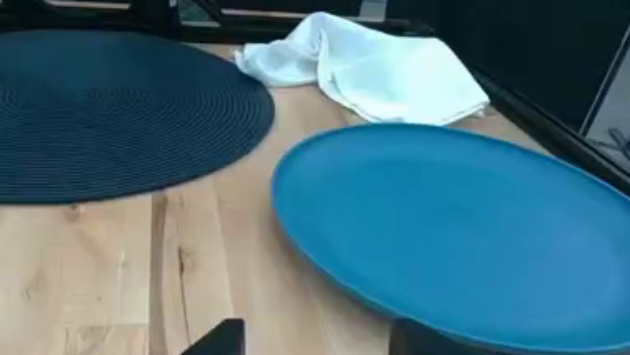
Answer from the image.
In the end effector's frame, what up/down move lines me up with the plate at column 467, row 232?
down by 2.6 inches
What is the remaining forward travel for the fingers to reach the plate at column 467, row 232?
9.9 inches
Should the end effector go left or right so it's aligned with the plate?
right
